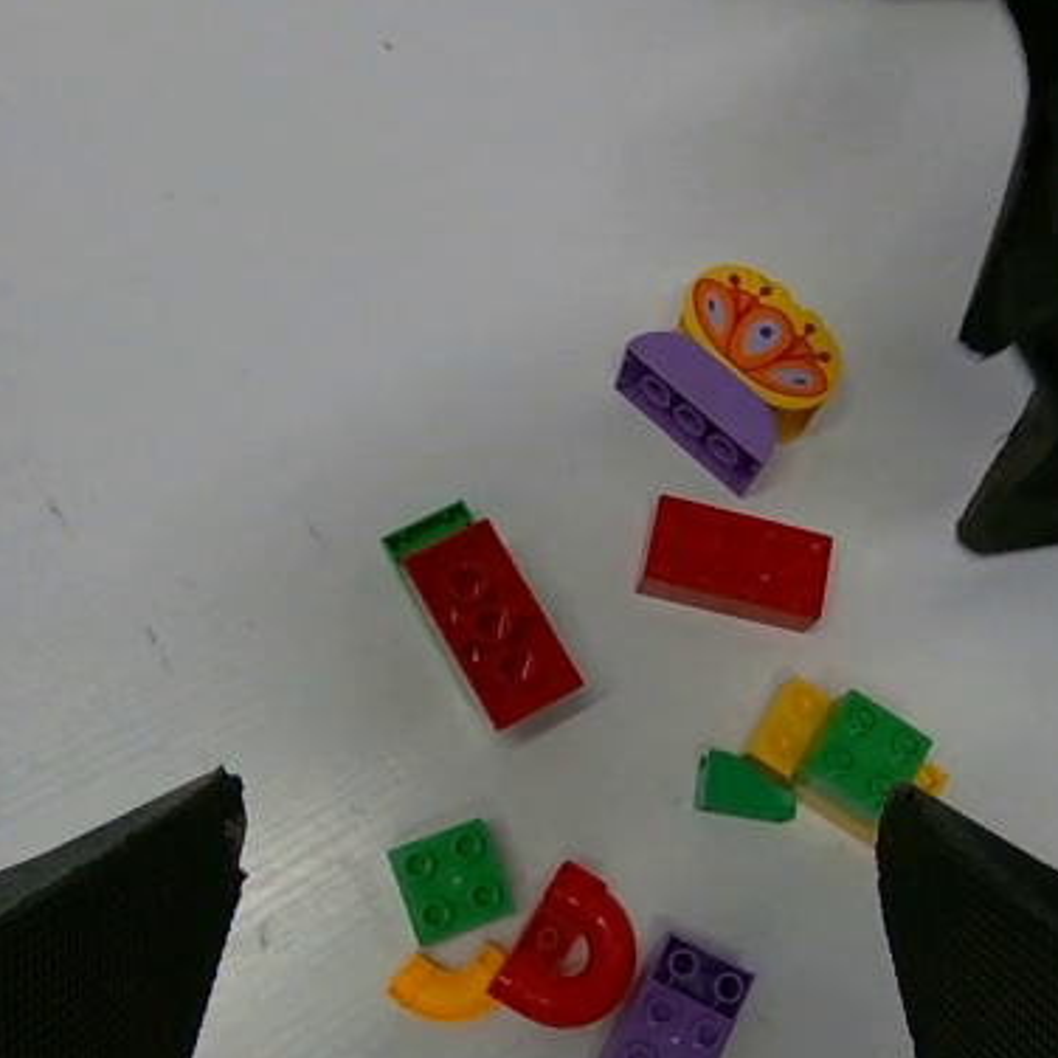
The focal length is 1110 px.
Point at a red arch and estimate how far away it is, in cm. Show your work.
Location: (569, 946)
Edges: (537, 1022), (614, 895)
Size in pixels = √((614 - 537)² + (1022 - 895)²) = 149 px
True size ≈ 4.7 cm
Depth = focal length · true size / size in pixels = 1110 · 4.7 / 149 = 35.0 cm
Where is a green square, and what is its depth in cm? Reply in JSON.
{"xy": [454, 882], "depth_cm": 34.5}
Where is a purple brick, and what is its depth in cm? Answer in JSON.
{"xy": [673, 1042], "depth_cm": 34.2}
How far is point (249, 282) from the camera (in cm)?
40.1
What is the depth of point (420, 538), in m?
0.380
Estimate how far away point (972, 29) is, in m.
0.475
